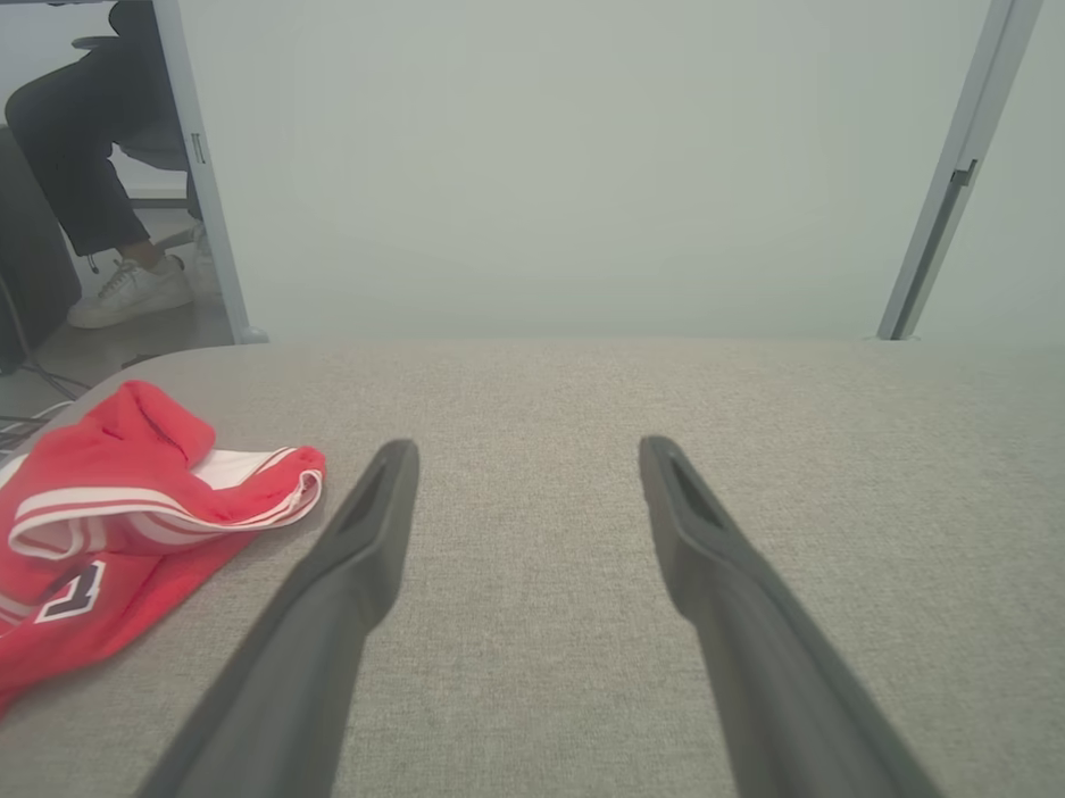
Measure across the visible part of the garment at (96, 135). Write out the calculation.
Actual span ≈ 40.9 cm
Edge pixels: (78, 60), (124, 244)
Apparent span = √((124 - 78)² + (244 - 60)²) = 190 px
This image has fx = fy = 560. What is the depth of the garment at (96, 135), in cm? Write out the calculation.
Distance from the camera = focal length × actual span / apparent span = 560 × 40.9 / 190 = 120.5 cm
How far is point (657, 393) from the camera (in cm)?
41.5
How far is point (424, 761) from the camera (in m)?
0.201
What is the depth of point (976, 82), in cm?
68.0
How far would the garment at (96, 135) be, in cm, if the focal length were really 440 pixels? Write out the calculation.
Distance from the camera = focal length × actual span / apparent span = 440 × 40.9 / 190 = 94.7 cm
